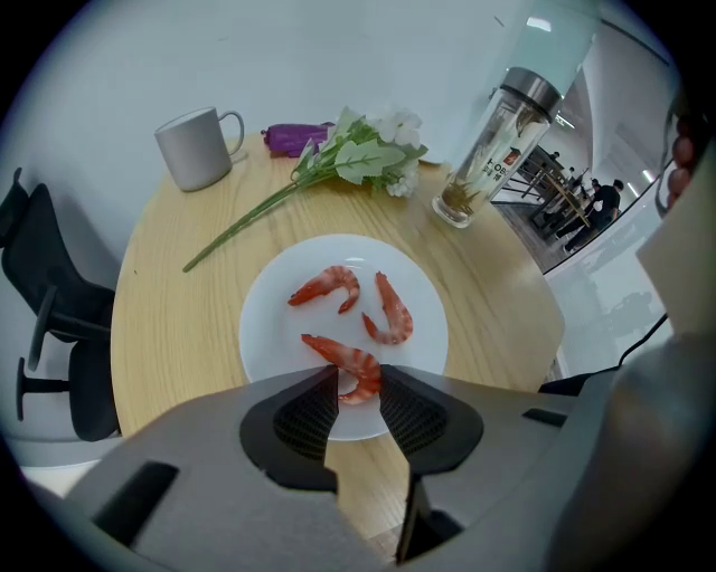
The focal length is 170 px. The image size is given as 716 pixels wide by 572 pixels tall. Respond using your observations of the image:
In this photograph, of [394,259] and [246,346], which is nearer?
[246,346]

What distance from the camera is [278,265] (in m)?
0.130

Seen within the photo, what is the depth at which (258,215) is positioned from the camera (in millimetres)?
157

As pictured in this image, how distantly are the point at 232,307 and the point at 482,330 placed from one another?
22.9 centimetres

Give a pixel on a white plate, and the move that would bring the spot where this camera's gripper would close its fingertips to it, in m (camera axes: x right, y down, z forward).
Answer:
[265,307], offset (-0.075, -0.035, 0.005)

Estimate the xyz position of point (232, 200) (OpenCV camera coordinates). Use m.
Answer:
(-0.148, -0.098, 0.161)

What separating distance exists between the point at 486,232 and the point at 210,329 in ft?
1.161

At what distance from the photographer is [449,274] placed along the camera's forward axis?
16.7cm

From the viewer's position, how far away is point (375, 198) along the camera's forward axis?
199 mm

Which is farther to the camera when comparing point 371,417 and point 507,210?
point 507,210

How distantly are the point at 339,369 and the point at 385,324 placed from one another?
0.047 meters

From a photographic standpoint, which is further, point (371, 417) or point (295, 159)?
point (295, 159)

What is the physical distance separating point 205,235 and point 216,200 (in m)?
0.057

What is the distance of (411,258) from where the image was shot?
166 millimetres

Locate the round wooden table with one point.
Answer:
(167, 314)

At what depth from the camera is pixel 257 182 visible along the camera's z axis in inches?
7.11

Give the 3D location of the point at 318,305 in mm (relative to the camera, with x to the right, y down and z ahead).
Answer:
(-29, 17, 124)

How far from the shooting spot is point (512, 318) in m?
0.161

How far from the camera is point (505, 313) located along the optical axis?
0.528 feet
